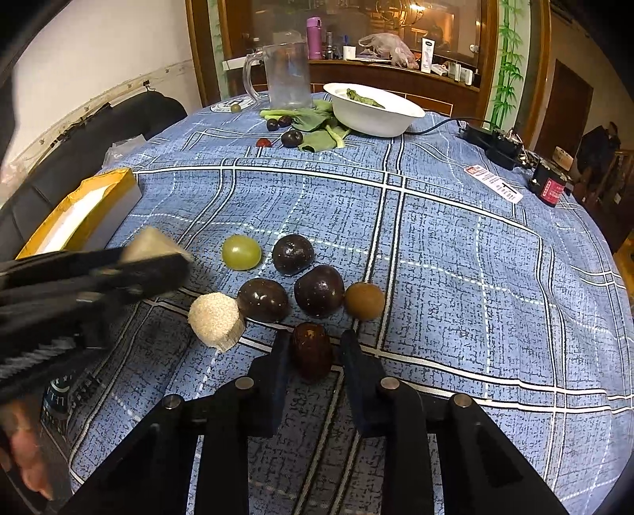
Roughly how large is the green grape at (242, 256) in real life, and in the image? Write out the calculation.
Actual size ≈ 2.3 cm
Edges: (242, 235), (242, 270)
Size in the image = 270 − 235 = 35 px
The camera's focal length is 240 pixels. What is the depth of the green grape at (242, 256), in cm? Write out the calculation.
Distance from the camera = focal length × actual size ÷ size in the image = 240 × 2.3 ÷ 35 = 15.8 cm
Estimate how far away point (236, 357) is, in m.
0.123
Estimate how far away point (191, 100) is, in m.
1.173
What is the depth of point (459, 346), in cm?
12.0
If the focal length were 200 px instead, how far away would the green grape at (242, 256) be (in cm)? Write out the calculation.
Distance from the camera = focal length × actual size ÷ size in the image = 200 × 2.3 ÷ 35 = 13.1 cm
